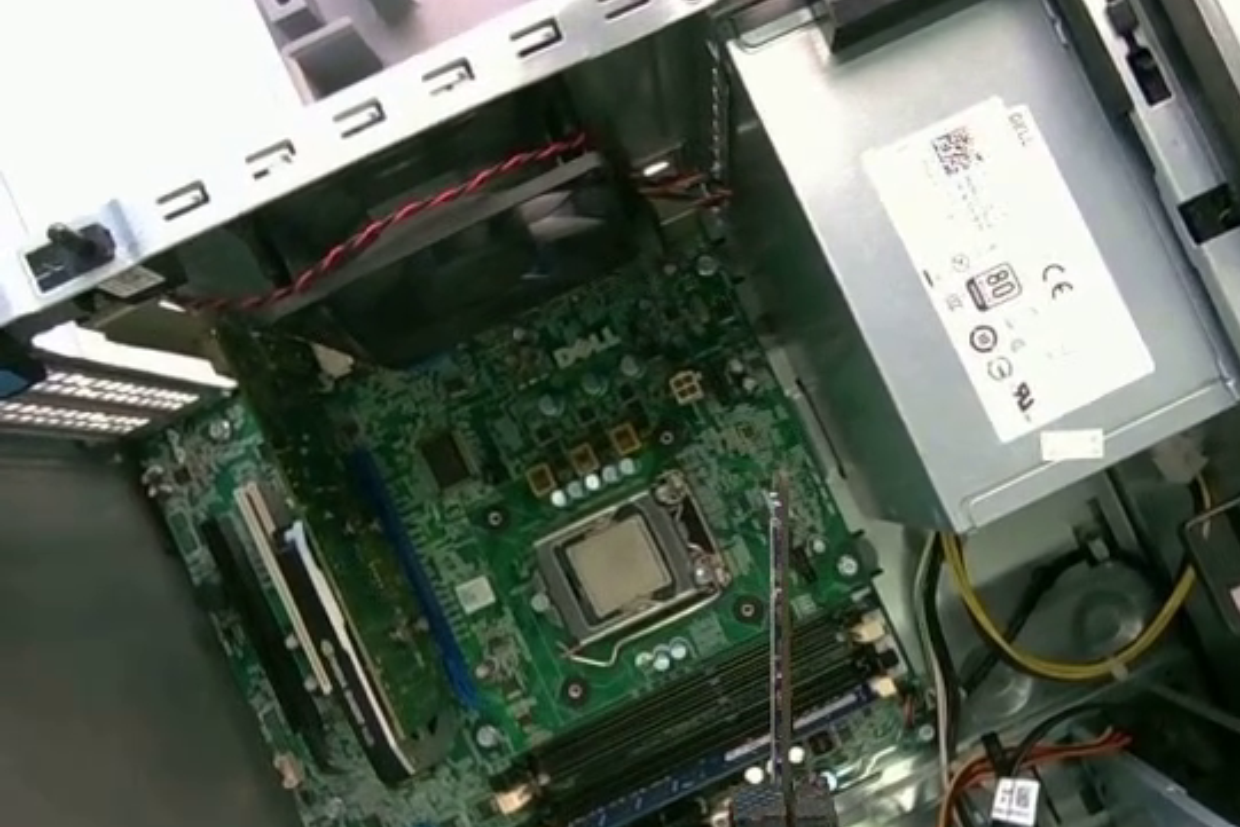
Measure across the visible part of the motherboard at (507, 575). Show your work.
Real size ≈ 24.2 cm
Edge pixels: (241, 683), (809, 455)
Size in the image = √((809 - 241)² + (683 - 455)²) = 612 px
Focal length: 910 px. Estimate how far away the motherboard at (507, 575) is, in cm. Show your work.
Distance from the camera = focal length × real size / size in the image = 910 × 24.2 / 612 = 36.0 cm
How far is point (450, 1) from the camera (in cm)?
37.5
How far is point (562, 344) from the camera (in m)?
0.362
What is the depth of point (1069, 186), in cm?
22.2
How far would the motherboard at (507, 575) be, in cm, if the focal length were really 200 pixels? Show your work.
Distance from the camera = focal length × real size / size in the image = 200 × 24.2 / 612 = 7.9 cm
